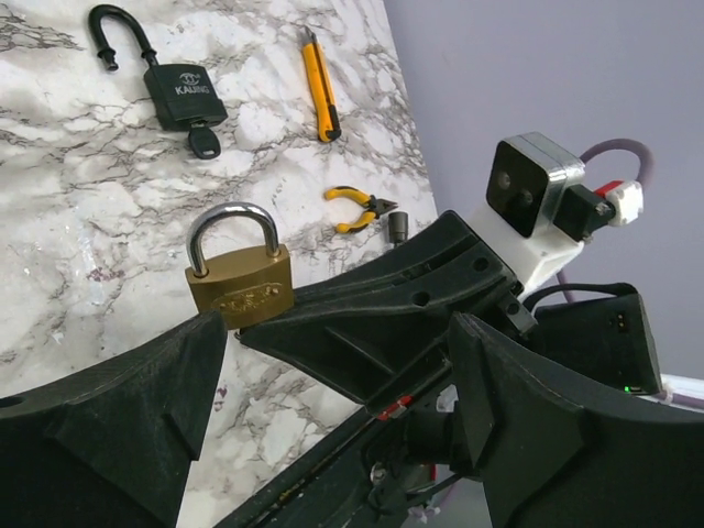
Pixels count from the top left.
Query: If y increases upward from the bottom of the image, is the y of the key @ (204,142) minus the y of the brass padlock @ (239,284) positive or negative?
Result: positive
Query: A hand reaching in from which edge of the photo is less likely to knock the key @ (204,142), left or right?
Result: right
